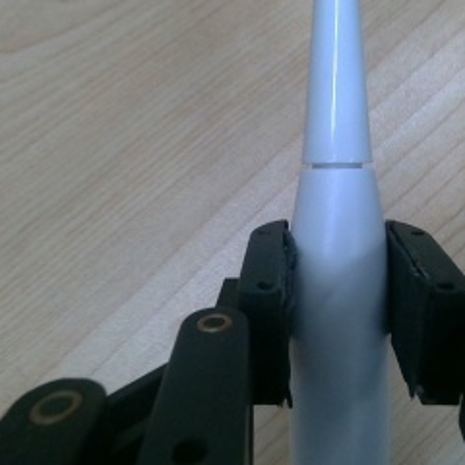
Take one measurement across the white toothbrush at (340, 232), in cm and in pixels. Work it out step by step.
Actual size ≈ 2.1 cm
Edges: (291, 232), (384, 232)
Size in the image = 384 - 291 = 93 px
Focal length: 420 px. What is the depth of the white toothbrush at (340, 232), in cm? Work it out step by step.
Distance = focal length · actual size / size in the image = 420 · 2.1 / 93 = 9.5 cm
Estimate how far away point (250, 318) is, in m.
0.077
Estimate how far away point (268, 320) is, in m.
0.077
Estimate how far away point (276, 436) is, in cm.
13.4
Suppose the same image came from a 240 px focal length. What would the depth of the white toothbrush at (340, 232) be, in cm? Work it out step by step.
Distance = focal length · actual size / size in the image = 240 · 2.1 / 93 = 5.4 cm
